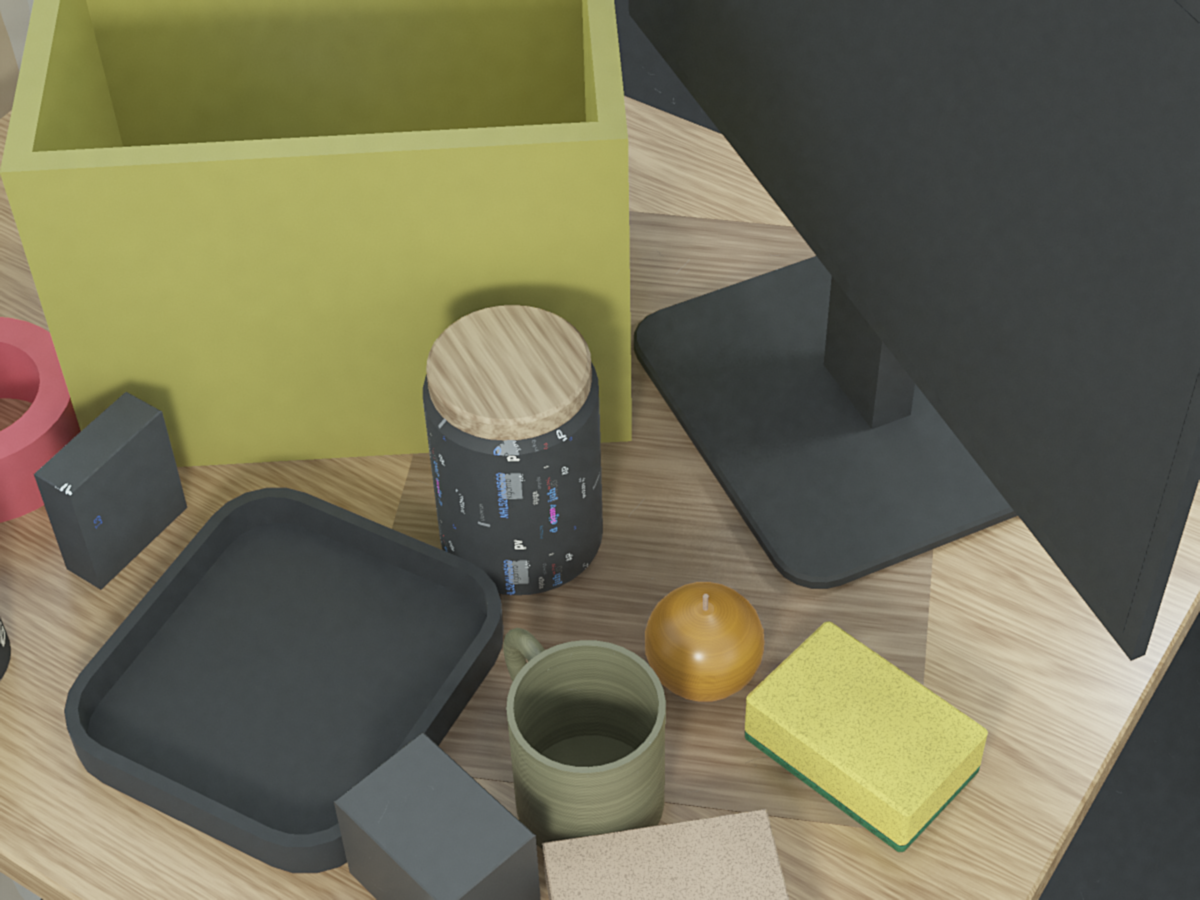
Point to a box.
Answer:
(112,490)

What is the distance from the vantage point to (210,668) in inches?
41.69

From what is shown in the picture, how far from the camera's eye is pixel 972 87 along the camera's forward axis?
0.89 m

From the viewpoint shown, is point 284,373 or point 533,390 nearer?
point 533,390

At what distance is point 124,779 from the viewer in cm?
100.1

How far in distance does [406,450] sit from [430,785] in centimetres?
26.5

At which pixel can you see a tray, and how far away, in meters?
[282,672], 1.056 meters

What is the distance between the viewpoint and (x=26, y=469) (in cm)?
111.2

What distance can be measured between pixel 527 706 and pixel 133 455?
10.03 inches

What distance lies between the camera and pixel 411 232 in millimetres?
1031

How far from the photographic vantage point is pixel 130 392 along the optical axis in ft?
3.63

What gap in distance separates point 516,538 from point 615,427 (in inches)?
5.07

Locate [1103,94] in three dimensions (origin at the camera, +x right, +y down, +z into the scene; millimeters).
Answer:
(195, -137, 800)

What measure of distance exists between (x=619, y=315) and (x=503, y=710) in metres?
0.21

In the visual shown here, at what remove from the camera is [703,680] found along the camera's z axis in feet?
3.31

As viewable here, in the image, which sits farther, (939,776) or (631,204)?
(631,204)

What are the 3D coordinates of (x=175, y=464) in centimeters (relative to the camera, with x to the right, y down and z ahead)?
(-22.7, 0.8, 110.5)

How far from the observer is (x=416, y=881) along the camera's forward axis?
35.71 inches

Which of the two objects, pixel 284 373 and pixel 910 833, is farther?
pixel 284 373
